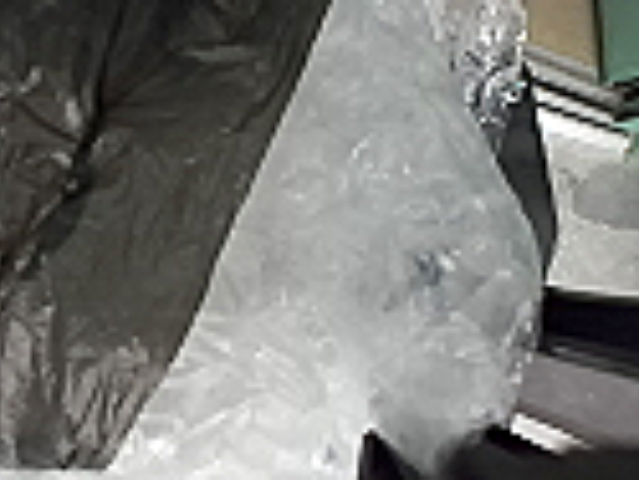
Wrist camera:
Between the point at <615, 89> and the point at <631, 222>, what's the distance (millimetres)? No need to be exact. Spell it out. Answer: Two hundred ninety-four millimetres
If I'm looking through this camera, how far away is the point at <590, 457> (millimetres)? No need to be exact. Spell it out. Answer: Seventy-eight millimetres
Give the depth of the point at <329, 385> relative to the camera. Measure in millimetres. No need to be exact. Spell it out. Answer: One hundred thirty-five millimetres
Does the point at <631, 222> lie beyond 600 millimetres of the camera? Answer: Yes
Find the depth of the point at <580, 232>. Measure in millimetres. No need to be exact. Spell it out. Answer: Nine hundred sixty-eight millimetres
